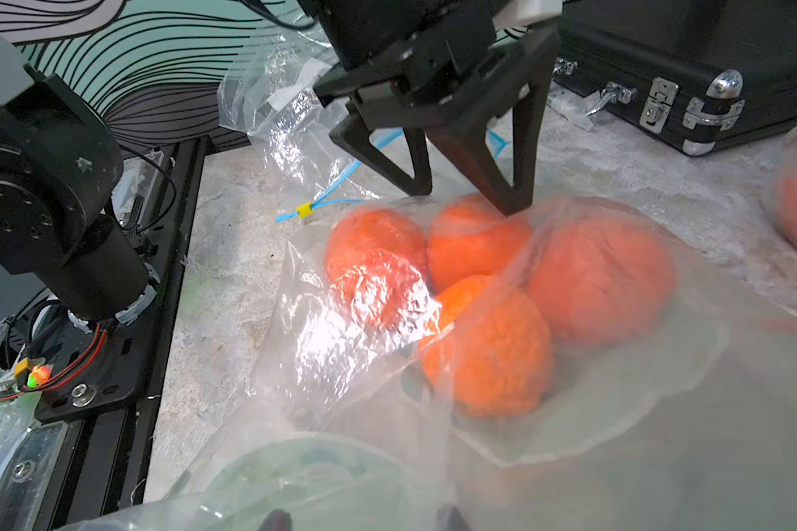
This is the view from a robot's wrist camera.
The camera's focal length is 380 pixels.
gripper opening for the orange at <477, 238>: 0.06 meters
